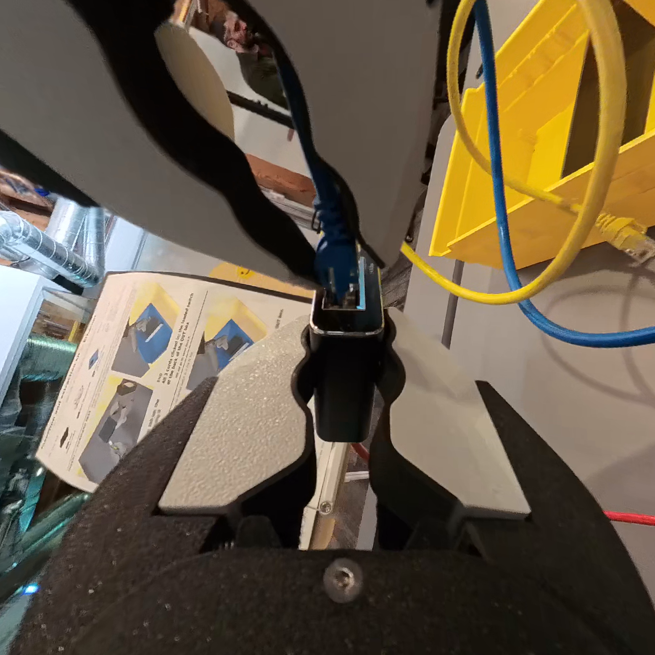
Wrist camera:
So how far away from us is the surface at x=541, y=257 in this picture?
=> 333mm, roughly.
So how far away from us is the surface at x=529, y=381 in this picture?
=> 317mm, roughly.
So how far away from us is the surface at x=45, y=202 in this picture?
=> 3306mm, roughly.
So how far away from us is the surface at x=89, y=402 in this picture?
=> 462mm, roughly.
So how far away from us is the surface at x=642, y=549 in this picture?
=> 195mm, roughly.
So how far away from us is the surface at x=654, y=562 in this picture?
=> 187mm, roughly.
